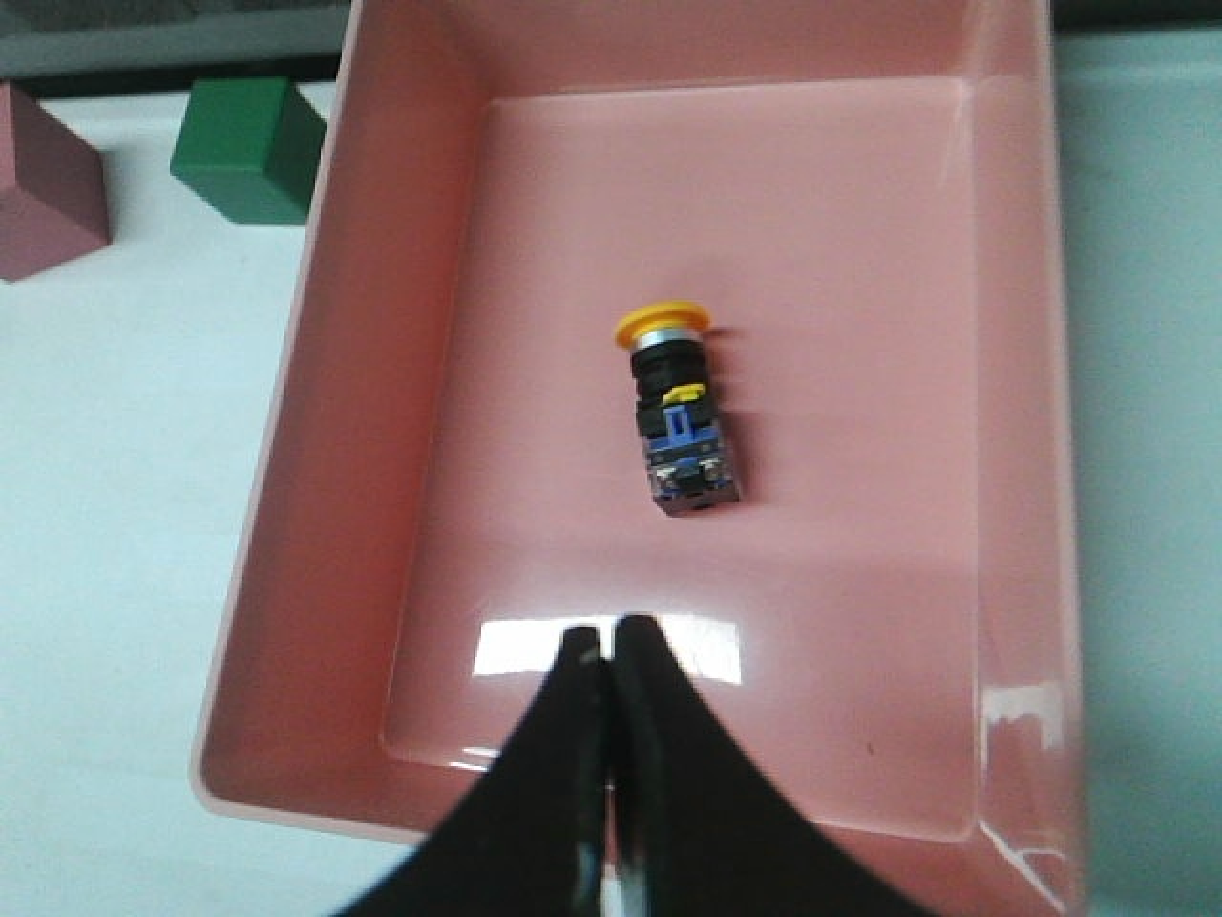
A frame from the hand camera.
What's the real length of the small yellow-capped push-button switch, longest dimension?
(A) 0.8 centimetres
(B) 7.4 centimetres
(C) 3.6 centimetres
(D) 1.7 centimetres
(B) 7.4 centimetres

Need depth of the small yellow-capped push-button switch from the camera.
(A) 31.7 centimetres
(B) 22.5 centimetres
(A) 31.7 centimetres

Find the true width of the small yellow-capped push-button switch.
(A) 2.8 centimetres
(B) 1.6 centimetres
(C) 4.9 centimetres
(A) 2.8 centimetres

